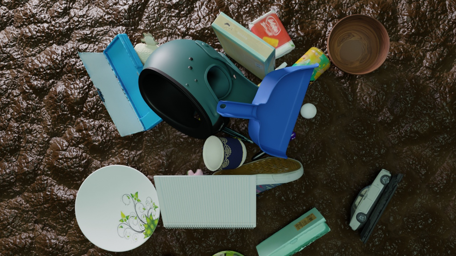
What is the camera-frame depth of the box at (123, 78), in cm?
82.4
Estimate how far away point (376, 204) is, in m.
0.779
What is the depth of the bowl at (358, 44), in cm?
81.8
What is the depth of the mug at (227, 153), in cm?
83.4
